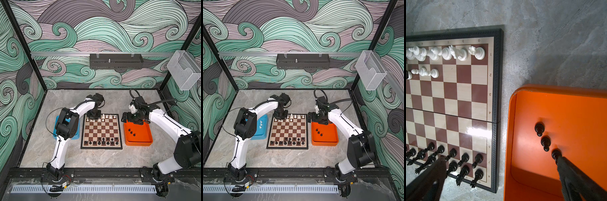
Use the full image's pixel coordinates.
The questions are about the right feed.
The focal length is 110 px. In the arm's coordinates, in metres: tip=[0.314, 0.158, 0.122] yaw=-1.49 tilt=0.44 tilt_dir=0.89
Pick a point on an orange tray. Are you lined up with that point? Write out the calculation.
Orange tray: at (596, 107)
Going straight down, the gripper lands at: (520, 119)
Gap right in the picture ≈ 0.108 m
Gap up in the picture ≈ 0.027 m
Picture right, in the arm's axes = (cos(yaw), sin(yaw)) = (cos(-1.49), sin(-1.49)) = (0.081, -0.997)
Picture up, in the arm's axes = (-sin(yaw), cos(yaw)) = (0.997, 0.081)
Move = gap right × picture right + gap up × picture up = 0.108 × (0.081, -0.997) + 0.027 × (0.997, 0.081) = (0.036, -0.105) m
Goal = tip + move = (0.314, 0.158) + (0.036, -0.105) = (0.350, 0.053) m
Distance to move = √(0.036² + (-0.105)²) = 0.111 m
Lined up (within 0.02 m)? 0.111 ≥ 0.02, so no
